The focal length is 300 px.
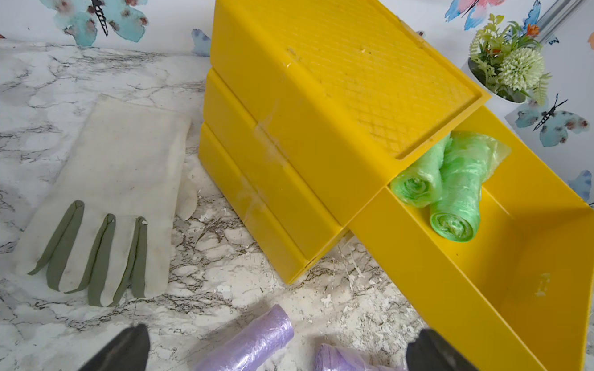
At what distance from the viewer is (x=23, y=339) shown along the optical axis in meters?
0.258

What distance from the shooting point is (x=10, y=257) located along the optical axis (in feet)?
0.928

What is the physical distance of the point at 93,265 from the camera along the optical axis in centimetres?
30.0

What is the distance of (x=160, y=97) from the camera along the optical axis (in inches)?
17.64

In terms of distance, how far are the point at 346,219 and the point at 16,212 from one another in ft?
1.139

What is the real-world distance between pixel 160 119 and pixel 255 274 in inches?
9.75

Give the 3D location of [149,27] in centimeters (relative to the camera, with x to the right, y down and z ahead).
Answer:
(-24.0, -24.1, 46.0)

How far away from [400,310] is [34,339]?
1.303 feet

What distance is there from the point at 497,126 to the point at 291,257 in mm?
228

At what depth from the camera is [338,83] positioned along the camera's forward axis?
22.6 centimetres

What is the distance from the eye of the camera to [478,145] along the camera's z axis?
28.2 centimetres

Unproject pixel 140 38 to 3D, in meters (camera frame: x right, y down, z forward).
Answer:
(-0.261, -0.229, 0.470)

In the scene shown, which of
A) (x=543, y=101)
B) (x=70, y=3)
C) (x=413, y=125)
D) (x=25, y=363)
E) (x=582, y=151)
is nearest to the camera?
(x=413, y=125)

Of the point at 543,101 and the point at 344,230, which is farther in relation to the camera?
the point at 543,101

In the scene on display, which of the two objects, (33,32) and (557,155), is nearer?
(33,32)

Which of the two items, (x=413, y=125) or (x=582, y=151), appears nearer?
(x=413, y=125)

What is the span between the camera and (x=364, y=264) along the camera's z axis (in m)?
0.420

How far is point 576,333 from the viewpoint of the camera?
0.196 meters

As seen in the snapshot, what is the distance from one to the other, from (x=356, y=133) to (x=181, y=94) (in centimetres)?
36.1

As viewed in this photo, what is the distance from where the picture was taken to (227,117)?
305 mm

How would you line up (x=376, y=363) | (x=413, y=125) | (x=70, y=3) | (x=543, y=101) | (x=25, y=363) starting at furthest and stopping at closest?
(x=543, y=101) > (x=70, y=3) > (x=376, y=363) > (x=25, y=363) > (x=413, y=125)

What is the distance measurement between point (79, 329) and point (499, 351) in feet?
1.118

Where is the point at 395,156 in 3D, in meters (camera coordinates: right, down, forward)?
(0.065, -0.019, 0.204)
